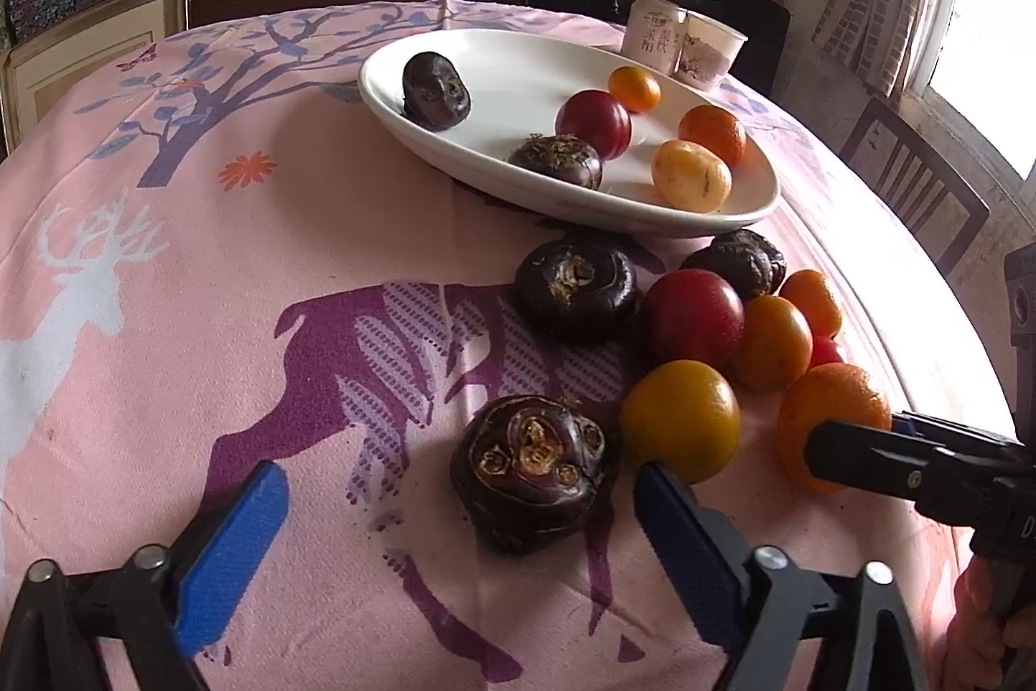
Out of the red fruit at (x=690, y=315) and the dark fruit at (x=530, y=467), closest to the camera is the dark fruit.
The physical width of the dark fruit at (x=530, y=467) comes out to 40 mm.
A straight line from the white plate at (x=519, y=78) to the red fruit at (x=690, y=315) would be 247 mm long.
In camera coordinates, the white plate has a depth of 284 mm.
